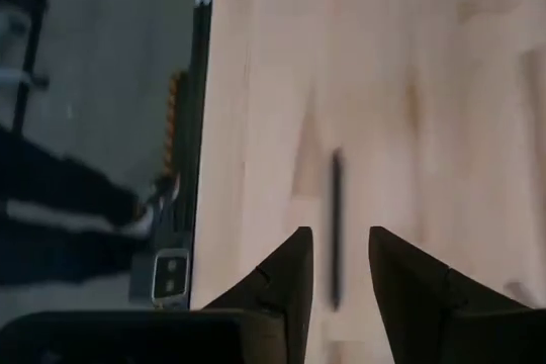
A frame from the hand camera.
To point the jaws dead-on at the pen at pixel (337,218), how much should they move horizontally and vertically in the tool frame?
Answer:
right 1.0 cm, then down 8.4 cm
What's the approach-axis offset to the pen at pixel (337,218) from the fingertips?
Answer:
18.2 cm
